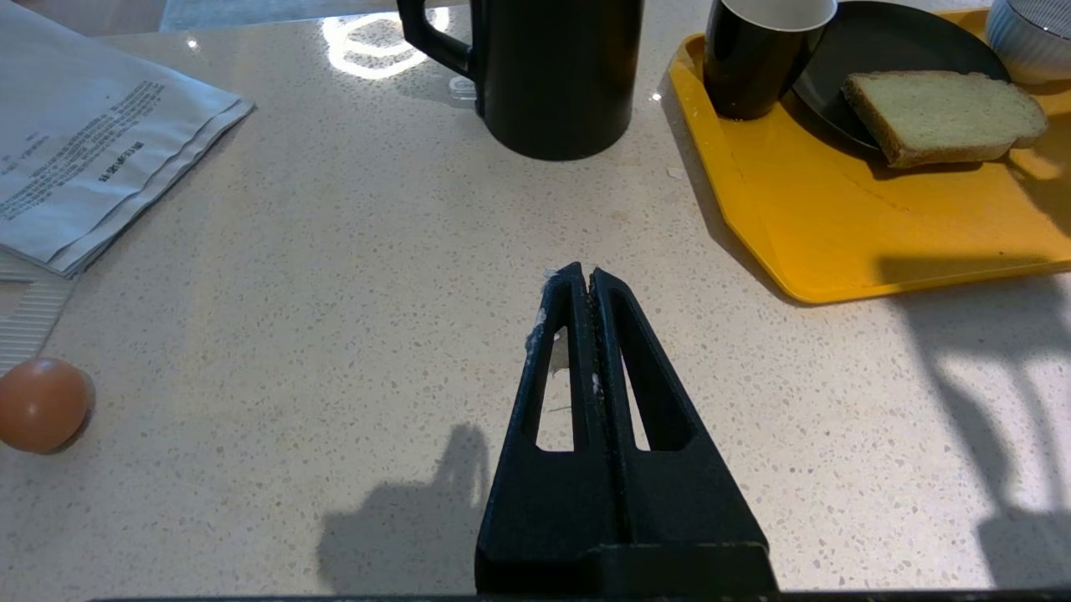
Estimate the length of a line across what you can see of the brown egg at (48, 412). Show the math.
Actual span: about 5.9 cm
Opposite edges: (48, 357), (48, 454)
Span in the image = 454 - 357 = 97 px
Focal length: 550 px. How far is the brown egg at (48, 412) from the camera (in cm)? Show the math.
Depth = focal length * actual span / span in the image = 550 * 5.9 / 97 = 33.5 cm
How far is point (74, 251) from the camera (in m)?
0.402
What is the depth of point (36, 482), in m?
0.332
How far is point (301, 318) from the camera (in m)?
0.386
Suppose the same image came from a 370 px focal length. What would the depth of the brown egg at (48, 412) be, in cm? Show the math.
Depth = focal length * actual span / span in the image = 370 * 5.9 / 97 = 22.5 cm
